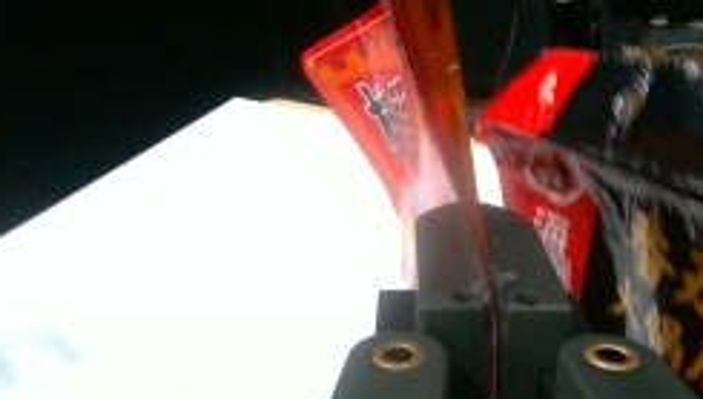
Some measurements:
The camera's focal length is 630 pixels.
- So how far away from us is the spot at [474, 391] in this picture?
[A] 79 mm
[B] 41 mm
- [A]
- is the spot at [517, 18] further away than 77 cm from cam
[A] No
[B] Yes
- [B]
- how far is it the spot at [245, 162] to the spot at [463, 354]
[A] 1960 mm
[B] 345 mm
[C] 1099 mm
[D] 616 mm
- [D]
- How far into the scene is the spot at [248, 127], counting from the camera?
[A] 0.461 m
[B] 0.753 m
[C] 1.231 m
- [B]
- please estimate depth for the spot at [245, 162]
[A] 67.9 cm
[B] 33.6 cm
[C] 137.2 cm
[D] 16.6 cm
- [A]
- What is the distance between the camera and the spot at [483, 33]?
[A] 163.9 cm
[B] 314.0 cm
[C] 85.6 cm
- [A]
